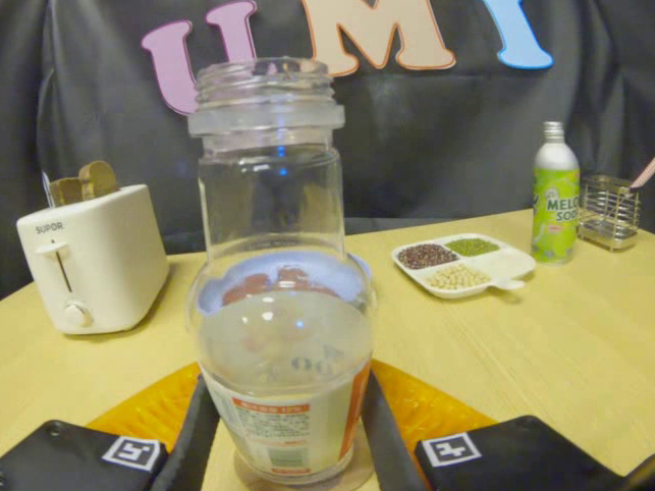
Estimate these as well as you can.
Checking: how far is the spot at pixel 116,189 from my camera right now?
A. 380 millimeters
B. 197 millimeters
A
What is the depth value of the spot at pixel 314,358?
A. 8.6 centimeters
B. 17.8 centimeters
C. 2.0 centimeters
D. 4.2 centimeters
A
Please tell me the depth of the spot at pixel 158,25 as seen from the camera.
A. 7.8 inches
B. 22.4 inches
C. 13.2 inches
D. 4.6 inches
B
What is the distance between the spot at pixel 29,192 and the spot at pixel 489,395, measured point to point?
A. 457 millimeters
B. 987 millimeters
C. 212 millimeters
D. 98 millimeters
B
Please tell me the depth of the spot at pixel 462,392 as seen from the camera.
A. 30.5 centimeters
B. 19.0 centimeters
B
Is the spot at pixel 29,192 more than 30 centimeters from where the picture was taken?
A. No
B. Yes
B
